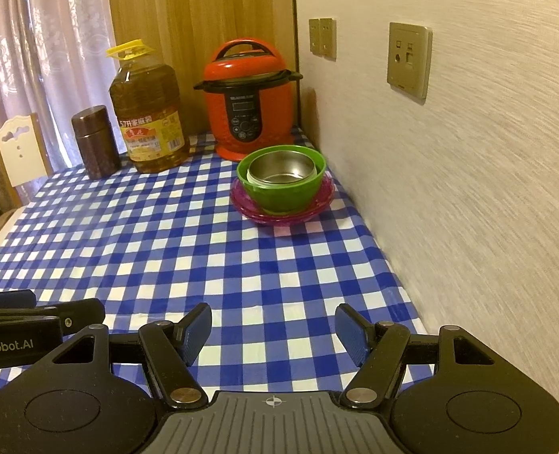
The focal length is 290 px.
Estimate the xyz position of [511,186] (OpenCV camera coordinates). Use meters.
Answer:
(0.187, -0.035, 0.186)

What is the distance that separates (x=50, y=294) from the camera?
408 millimetres

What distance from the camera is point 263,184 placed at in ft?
1.516

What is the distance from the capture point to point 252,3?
641mm

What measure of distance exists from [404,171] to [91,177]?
0.798m

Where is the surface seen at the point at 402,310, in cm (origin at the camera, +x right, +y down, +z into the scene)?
(16.2, 10.9, 36.2)

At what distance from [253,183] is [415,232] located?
0.805ft

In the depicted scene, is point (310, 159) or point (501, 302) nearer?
point (501, 302)

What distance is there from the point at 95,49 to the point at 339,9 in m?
1.520

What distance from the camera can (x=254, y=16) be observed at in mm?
668

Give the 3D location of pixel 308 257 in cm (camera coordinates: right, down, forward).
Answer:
(4.5, 4.6, 45.5)

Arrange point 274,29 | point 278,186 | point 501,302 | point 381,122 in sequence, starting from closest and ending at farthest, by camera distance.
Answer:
1. point 501,302
2. point 381,122
3. point 278,186
4. point 274,29

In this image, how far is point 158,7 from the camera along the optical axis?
592 millimetres

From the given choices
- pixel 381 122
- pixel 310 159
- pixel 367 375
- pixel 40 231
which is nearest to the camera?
pixel 367 375

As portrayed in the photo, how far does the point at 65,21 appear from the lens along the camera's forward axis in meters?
1.045

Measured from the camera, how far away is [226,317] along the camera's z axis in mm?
376

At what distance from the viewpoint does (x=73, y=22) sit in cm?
107.1

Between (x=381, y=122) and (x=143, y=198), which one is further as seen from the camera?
(x=143, y=198)

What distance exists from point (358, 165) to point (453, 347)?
18.67 inches

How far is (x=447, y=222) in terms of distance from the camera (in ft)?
0.943

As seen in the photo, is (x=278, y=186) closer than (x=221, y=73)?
Yes

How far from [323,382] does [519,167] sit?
286 millimetres

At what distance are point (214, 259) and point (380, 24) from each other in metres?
0.428
